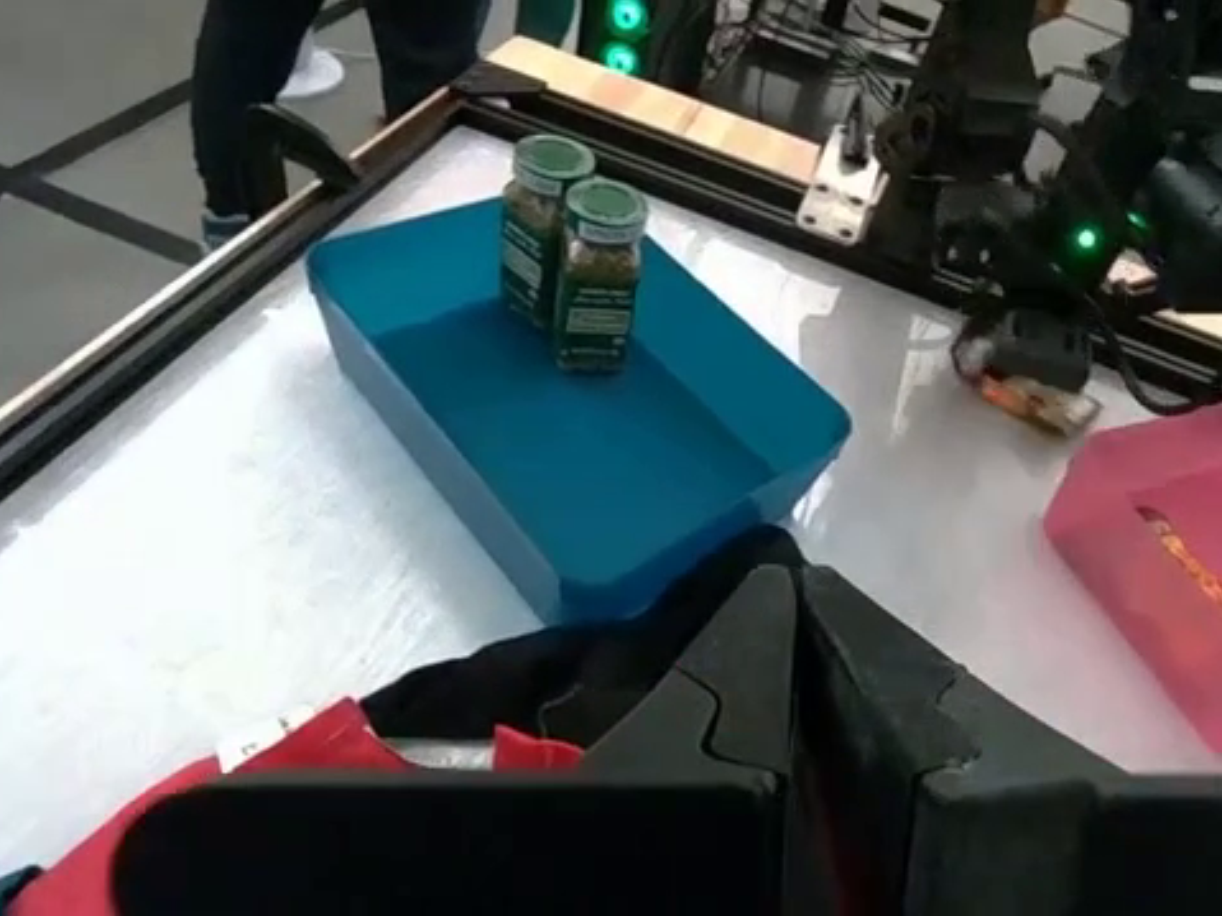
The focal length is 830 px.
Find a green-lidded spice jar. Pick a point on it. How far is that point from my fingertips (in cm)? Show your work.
Where the fingertips would meet: at (799, 610), depth ≈ 11.0 cm
Green-lidded spice jar: at (554, 162), depth ≈ 45.8 cm
Ahead = object depth - fingertip depth = 45.8 - 11.0 = 34.8 cm
Right of the fingertips ≈ -10.3 cm
Down from the fingertips ≈ -18.7 cm
Total distance = √(ahead² + right² + down²) = √(34.8² + (-10.3)² + (-18.7)²) = 40.8 cm
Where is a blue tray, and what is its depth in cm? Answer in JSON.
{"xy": [600, 473], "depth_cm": 46.3}
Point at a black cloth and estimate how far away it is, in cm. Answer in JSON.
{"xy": [554, 682], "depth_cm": 34.4}
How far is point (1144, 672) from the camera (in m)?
0.456
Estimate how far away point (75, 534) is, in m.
0.370
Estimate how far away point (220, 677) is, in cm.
34.4
